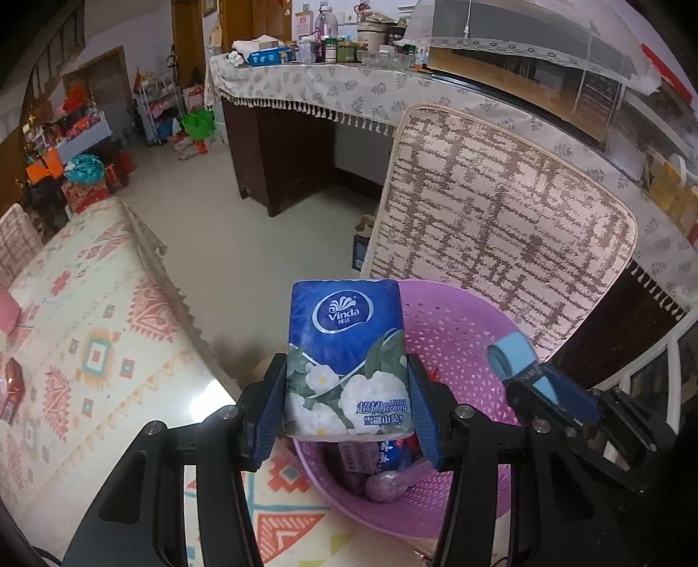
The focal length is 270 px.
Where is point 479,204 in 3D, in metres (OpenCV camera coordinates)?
(0.190, -0.124, 0.340)

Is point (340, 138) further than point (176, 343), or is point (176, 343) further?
point (340, 138)

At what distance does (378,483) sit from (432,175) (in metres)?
0.417

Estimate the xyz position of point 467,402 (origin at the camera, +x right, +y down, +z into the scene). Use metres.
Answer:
(0.146, 0.137, 0.282)

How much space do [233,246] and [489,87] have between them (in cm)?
137.3

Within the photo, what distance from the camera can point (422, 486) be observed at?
9.71 inches

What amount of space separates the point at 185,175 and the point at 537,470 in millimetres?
2648

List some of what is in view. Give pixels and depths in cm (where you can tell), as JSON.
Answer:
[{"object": "blue Vinda tissue pack", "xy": [347, 358], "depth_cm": 10.6}, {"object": "patterned cloth", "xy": [87, 349]}, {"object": "cluttered sideboard", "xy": [332, 87], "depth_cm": 68.5}, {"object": "purple perforated trash basket", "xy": [458, 345], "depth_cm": 27.1}]

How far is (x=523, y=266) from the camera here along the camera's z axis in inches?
13.39

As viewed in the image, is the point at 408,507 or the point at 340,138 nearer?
the point at 408,507

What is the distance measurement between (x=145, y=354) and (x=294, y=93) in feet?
3.246

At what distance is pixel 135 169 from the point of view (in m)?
2.155

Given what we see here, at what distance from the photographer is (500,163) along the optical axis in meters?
0.294

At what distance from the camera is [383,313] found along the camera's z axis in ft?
0.384

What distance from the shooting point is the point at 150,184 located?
1884 millimetres

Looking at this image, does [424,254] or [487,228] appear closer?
[487,228]

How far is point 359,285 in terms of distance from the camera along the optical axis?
12.4 centimetres

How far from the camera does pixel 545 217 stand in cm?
28.2
